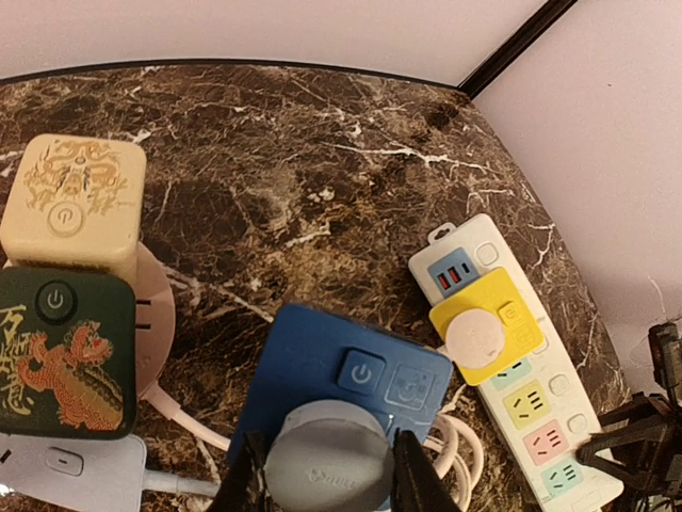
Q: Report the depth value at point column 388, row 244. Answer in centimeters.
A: From the lens, point column 388, row 244 is about 31.5 cm away.
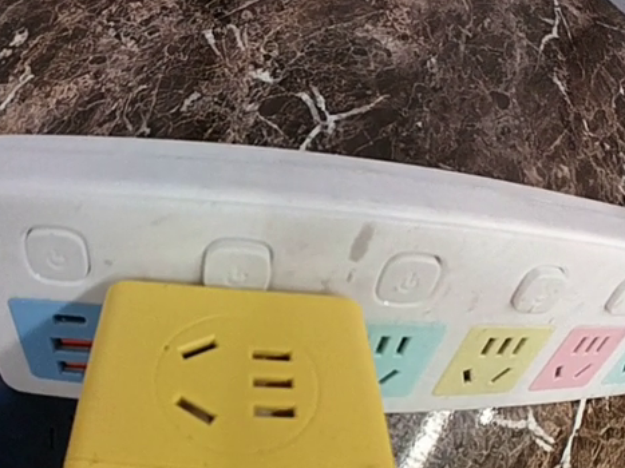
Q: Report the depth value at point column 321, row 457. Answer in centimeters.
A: From the lens, point column 321, row 457 is about 6.9 cm away.
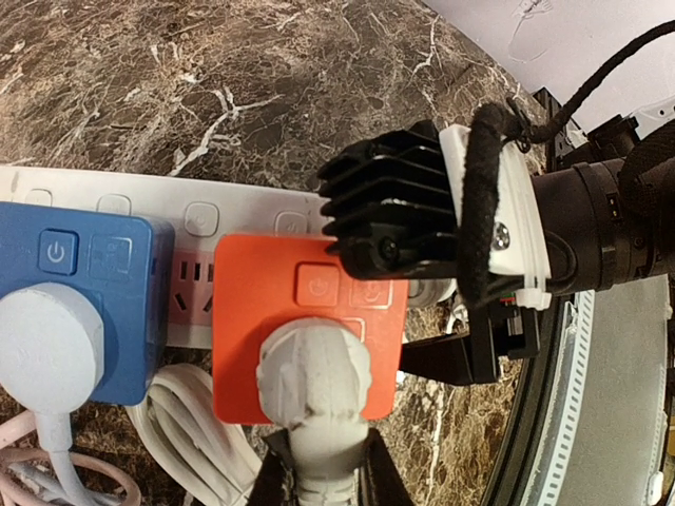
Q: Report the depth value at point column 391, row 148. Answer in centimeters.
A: From the lens, point column 391, row 148 is about 8.2 cm away.
